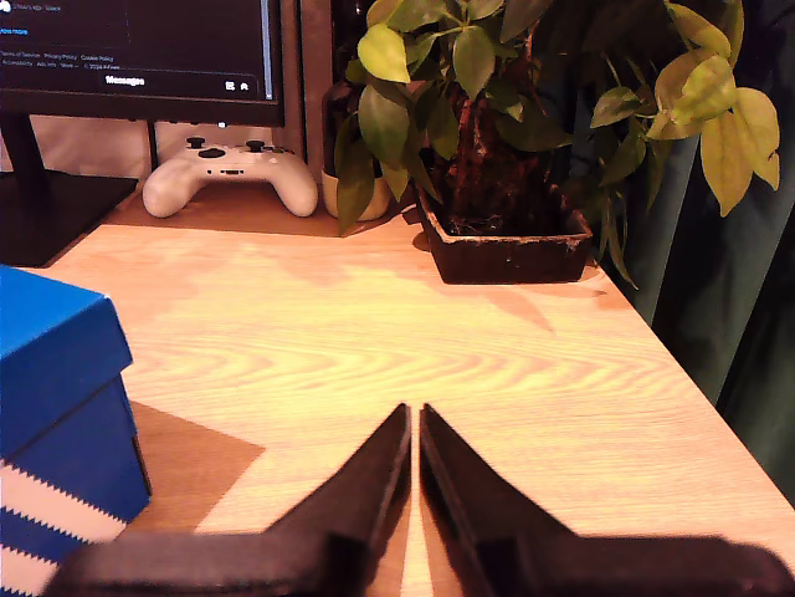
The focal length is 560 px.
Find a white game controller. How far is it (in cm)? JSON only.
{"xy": [172, 185], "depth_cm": 52.6}
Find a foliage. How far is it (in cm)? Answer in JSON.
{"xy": [650, 62], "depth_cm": 37.5}
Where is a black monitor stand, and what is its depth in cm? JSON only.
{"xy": [47, 208], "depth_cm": 51.9}
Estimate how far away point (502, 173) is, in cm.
48.3
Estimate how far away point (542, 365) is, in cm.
36.9
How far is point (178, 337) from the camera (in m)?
0.374
